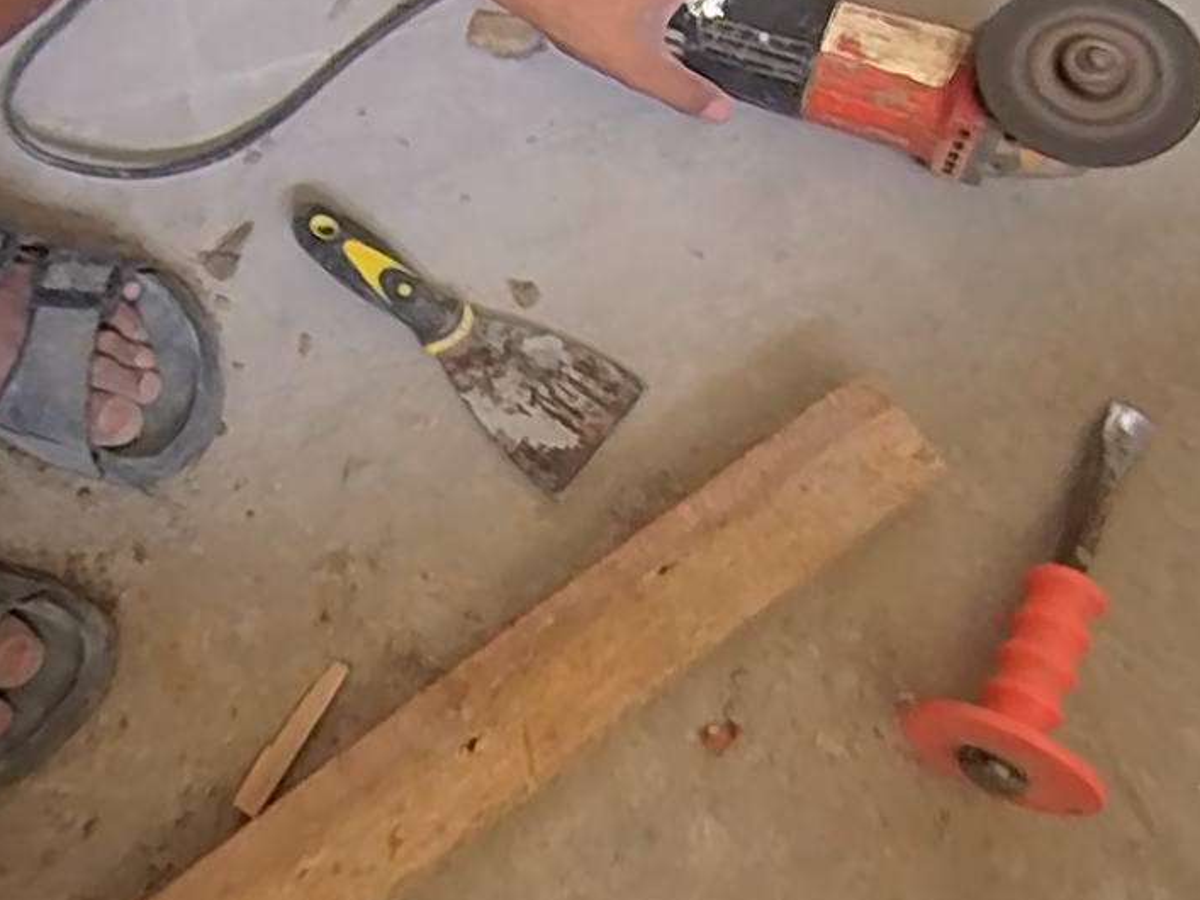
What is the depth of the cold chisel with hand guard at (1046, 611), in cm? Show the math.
Endpoints: (1113, 400), (1066, 817)
Actual size ~ 18.9 cm
Size in pixels = sqrt((1113 - 1066)**2 + (817 - 400)**2) = 420 px
Focal length ~ 1060 px
Distance from the camera = focal length * actual size / size in pixels = 1060 * 18.9 / 420 = 47.7 cm
